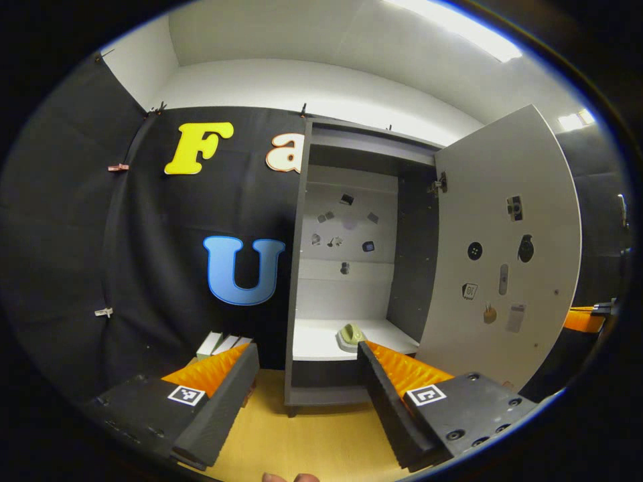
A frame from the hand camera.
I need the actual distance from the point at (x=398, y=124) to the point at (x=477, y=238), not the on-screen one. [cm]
100.3 centimetres

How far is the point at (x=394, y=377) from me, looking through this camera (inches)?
3.6 inches

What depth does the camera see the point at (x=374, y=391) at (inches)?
3.6 inches

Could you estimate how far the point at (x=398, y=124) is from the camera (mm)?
1009 millimetres

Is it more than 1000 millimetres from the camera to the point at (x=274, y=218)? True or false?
False

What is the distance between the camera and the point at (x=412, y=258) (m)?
0.651 metres

